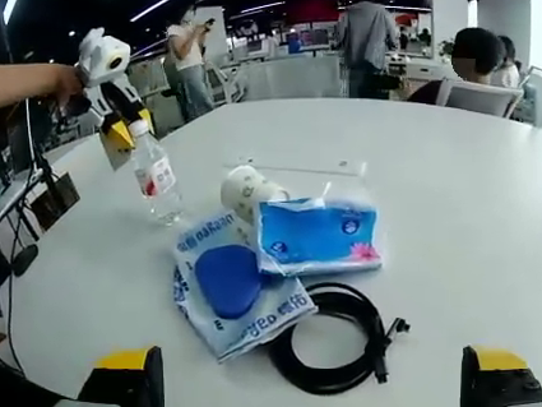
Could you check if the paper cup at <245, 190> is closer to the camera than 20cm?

Nope.

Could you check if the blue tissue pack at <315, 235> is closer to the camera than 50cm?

Yep.

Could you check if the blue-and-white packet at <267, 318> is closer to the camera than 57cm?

Yep.

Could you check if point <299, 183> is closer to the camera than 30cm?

Nope.

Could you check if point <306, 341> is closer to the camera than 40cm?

Yep.

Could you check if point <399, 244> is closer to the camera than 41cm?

Yep.

